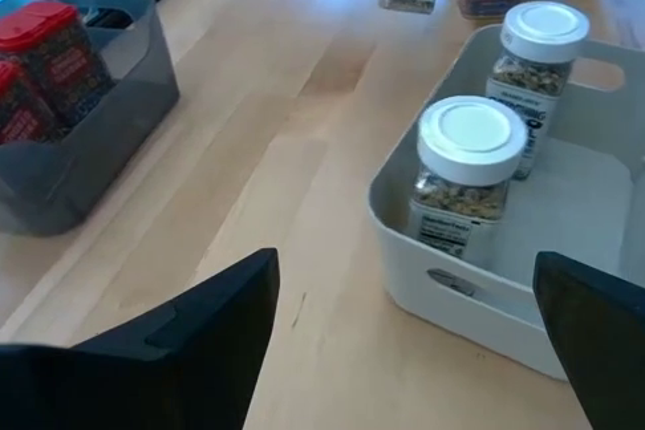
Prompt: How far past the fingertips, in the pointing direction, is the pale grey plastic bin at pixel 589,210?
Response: 6.6in in the pointing direction.

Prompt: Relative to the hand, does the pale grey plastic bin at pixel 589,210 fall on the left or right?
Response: My answer: right.

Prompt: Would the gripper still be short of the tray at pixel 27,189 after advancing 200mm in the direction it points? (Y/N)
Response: N

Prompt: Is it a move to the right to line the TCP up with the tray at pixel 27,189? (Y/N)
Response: N

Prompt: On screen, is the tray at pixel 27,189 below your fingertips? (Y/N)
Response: N.

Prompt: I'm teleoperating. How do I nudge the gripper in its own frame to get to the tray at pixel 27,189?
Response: Move the gripper 8.3in left, 1.1in down and 5.8in forward.

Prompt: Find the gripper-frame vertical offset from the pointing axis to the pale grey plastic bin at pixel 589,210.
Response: The gripper should go 2.0in down.

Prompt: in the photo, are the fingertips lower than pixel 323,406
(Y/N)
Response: N.

